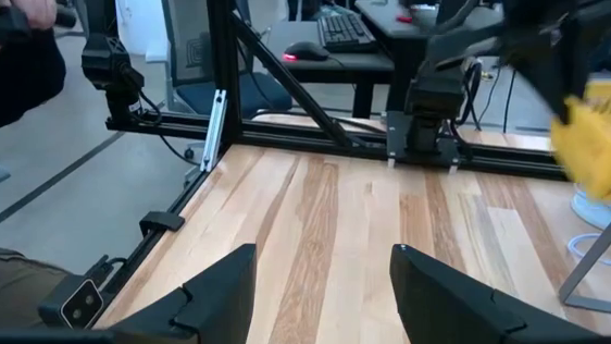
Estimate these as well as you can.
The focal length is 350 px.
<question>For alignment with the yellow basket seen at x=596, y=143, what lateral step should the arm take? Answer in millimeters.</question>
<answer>206 millimeters right</answer>
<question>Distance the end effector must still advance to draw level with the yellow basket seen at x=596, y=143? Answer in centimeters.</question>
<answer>Roughly 15 centimeters</answer>
